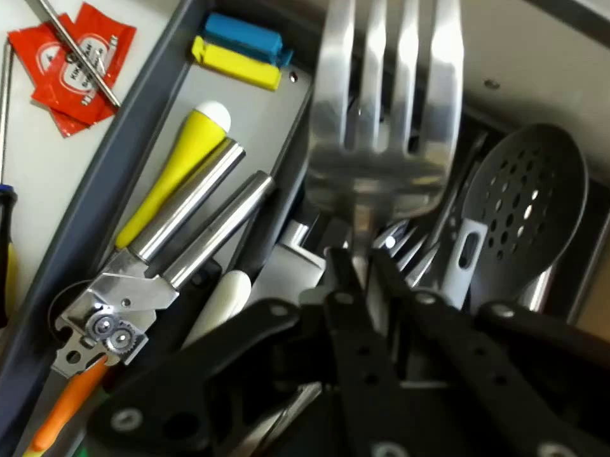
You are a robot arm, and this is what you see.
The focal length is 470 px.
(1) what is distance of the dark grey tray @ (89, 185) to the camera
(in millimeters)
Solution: Approx. 272 mm.
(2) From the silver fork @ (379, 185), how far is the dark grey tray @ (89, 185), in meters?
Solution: Approx. 0.196 m.
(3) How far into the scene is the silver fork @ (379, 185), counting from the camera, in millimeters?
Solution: Approx. 151 mm.
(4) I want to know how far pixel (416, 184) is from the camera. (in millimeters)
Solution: Approx. 152 mm.
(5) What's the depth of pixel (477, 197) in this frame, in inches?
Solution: Approx. 13.0 in.
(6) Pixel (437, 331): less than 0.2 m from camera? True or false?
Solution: True.
